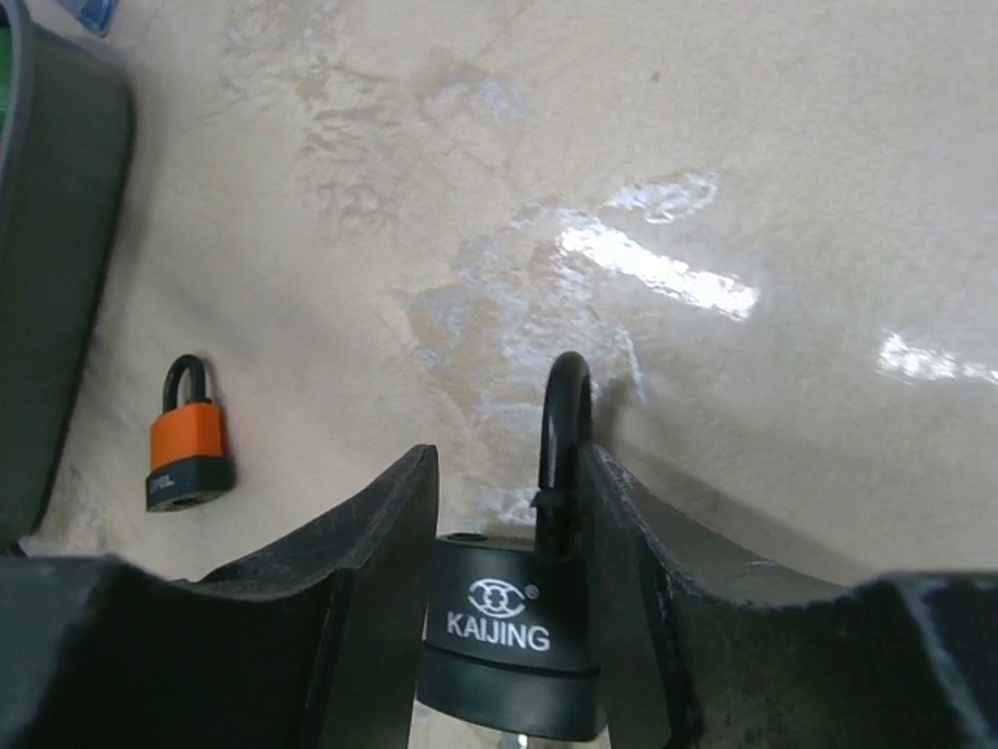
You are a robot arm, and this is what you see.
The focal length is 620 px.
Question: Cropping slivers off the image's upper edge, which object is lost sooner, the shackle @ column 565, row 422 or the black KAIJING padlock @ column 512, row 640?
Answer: the shackle

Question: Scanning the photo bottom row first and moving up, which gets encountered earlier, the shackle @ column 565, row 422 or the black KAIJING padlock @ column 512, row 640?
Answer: the black KAIJING padlock

